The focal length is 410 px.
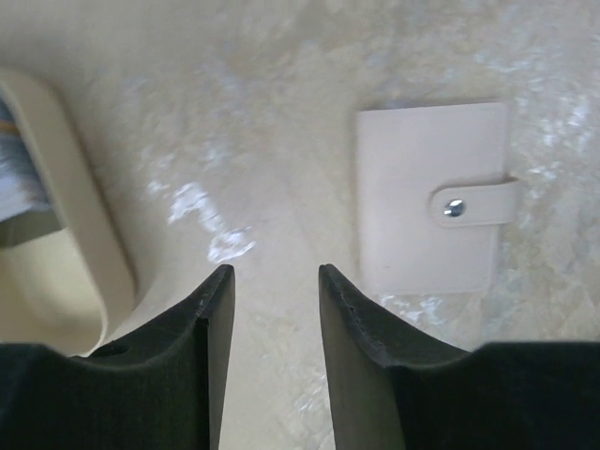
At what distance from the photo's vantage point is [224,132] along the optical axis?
0.242 m

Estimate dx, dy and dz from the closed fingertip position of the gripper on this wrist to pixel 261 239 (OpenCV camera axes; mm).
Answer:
(-16, -8, 109)

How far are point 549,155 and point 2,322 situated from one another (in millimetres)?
358

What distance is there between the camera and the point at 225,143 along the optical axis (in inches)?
9.59

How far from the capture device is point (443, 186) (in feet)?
0.744

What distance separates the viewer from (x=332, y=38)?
0.218 meters

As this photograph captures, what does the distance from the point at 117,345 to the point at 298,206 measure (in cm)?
17.9

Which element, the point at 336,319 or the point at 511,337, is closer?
the point at 336,319

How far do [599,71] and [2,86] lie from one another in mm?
304

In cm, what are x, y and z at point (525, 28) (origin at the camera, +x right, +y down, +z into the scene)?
(11.0, -9.6, 20.4)

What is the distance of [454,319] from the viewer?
0.254 meters

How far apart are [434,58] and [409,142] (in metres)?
0.043

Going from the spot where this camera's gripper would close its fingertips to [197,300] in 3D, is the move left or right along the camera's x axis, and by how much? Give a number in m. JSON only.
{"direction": "left", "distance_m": 0.018}

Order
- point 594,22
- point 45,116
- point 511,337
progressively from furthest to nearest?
1. point 511,337
2. point 45,116
3. point 594,22

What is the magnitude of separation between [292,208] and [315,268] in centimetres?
4.1

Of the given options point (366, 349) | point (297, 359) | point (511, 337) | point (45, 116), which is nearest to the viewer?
point (366, 349)

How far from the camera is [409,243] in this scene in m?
0.240

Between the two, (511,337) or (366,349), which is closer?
(366,349)

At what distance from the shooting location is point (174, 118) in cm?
24.4

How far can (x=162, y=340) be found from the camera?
7.9 cm

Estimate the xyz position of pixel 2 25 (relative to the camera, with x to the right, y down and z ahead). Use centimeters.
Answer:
(-18.5, -12.4, 24.4)

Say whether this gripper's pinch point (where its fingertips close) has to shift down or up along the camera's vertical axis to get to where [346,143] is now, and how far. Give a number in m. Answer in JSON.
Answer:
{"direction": "up", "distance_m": 0.064}

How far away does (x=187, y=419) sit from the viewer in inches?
2.71

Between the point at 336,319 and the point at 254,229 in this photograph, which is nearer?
the point at 336,319

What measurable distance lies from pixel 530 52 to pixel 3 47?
1.002 ft

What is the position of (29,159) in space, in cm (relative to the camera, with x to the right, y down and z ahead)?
(-15.0, -3.6, 21.7)

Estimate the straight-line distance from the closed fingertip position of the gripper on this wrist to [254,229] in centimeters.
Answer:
11.1
